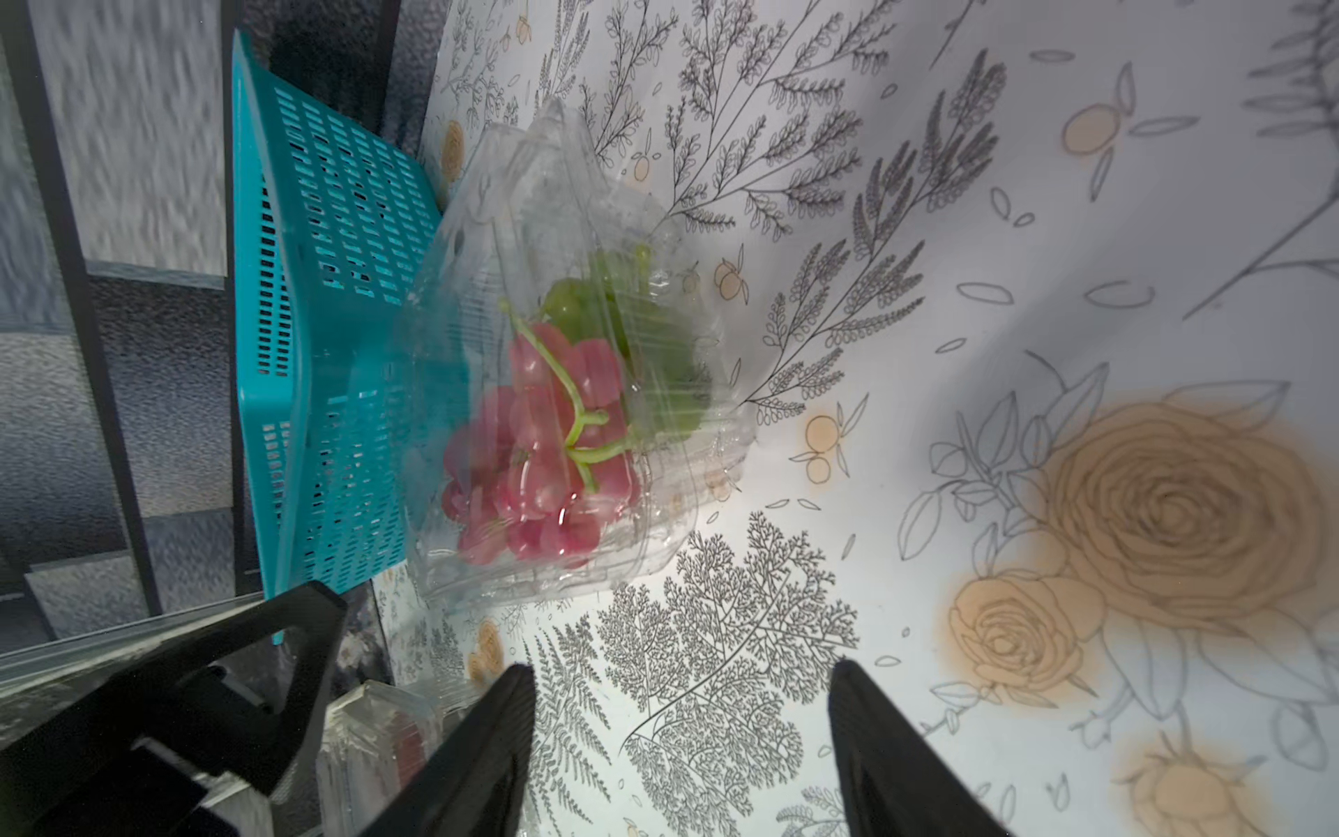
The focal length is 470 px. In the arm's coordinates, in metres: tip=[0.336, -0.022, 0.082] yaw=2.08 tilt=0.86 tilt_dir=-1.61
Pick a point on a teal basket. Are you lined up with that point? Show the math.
Teal basket: pixel (337, 216)
Going straight down, the gripper lands at: (842, 587)
Error right in the picture ≈ -0.244 m
Error up in the picture ≈ 0.143 m
Picture right, in the arm's axes = (cos(yaw), sin(yaw)) = (cos(2.08), sin(2.08)) = (-0.487, 0.873)
Picture up, in the arm's axes = (-sin(yaw), cos(yaw)) = (-0.873, -0.487)
Move = error right · picture right + error up · picture up = -0.244 · (-0.487, 0.873) + 0.143 · (-0.873, -0.487) = (-0.006, -0.283) m
New position = tip + move = (0.336, -0.022) + (-0.006, -0.283) = (0.330, -0.305) m
Distance to move = √((-0.006)² + (-0.283)²) = 0.283 m
Lined up (within 0.02 m)? 0.283 ≥ 0.02, so no
